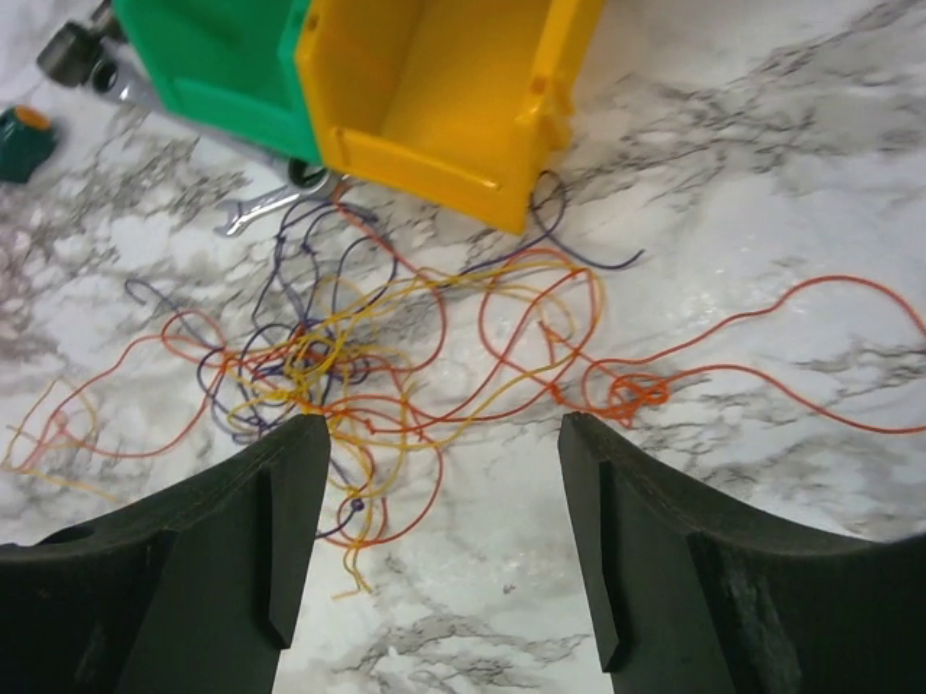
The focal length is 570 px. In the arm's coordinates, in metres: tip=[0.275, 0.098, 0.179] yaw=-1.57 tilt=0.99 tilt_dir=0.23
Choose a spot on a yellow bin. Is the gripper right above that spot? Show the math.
Yellow bin: pixel (439, 100)
Spot straight below the gripper: (558, 409)
Gap right in the picture ~ -0.060 m
Gap up in the picture ~ 0.175 m
Picture right, in the arm's axes = (cos(yaw), sin(yaw)) = (cos(-1.57), sin(-1.57)) = (0.001, -1.000)
Picture up, in the arm's axes = (-sin(yaw), cos(yaw)) = (1.000, 0.001)
Move = gap right * picture right + gap up * picture up = -0.060 * (0.001, -1.000) + 0.175 * (1.000, 0.001) = (0.175, 0.060) m
New position = tip + move = (0.275, 0.098) + (0.175, 0.060) = (0.450, 0.158) m
Length of the move = sqrt(0.175**2 + 0.060**2) = 0.185 m
Lined up (within 0.02 m)? 0.185 >= 0.02, so no
